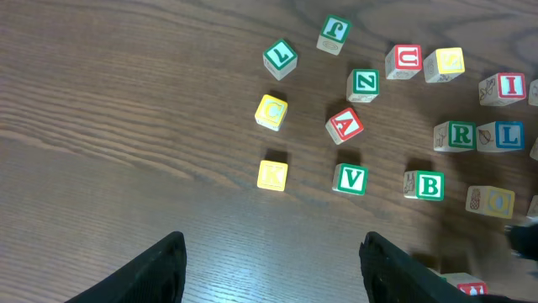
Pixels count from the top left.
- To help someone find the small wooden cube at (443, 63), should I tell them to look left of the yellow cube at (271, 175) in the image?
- no
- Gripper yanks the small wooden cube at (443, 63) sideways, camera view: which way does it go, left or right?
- left
